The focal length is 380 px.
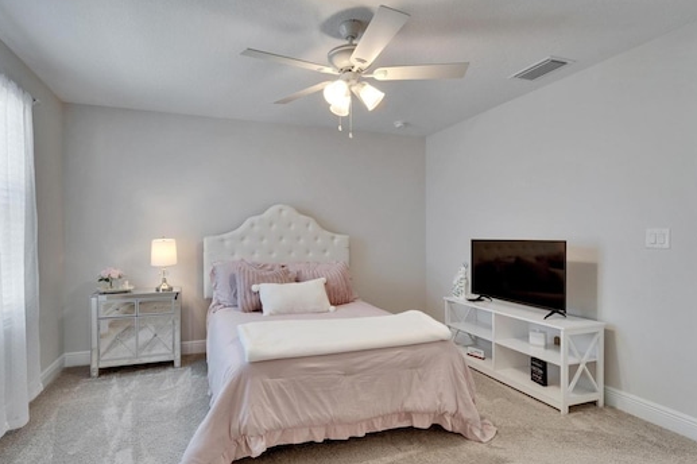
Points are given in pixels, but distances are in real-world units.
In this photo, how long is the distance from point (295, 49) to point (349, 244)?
8.11 feet

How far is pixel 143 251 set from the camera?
3.73 meters

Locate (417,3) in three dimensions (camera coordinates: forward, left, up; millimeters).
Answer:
(2150, -364, 1242)

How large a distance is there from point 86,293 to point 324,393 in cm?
279

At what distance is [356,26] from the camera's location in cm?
226

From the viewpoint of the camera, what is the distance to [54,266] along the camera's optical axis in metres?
3.25

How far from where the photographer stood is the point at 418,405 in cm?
235

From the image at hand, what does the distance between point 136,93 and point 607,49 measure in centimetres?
370

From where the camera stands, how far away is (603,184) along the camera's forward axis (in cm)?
304

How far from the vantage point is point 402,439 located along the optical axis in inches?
94.2

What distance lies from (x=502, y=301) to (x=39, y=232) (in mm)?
4060

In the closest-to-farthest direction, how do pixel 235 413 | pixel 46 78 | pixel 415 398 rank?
pixel 235 413
pixel 415 398
pixel 46 78

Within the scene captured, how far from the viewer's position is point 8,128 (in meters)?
2.31

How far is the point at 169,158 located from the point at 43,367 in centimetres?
219

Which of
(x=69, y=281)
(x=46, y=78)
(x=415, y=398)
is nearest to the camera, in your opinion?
(x=415, y=398)

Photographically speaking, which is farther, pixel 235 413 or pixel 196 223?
pixel 196 223

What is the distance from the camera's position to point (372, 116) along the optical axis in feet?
13.5

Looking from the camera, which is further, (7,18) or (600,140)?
(600,140)

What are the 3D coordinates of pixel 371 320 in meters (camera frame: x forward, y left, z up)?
(2.70, -0.15, -0.62)

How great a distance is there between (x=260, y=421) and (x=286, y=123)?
126 inches

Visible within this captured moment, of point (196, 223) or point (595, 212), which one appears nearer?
point (595, 212)

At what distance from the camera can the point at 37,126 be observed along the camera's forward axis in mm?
2924

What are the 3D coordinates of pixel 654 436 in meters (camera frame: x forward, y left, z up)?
(2.52, -1.87, -1.26)
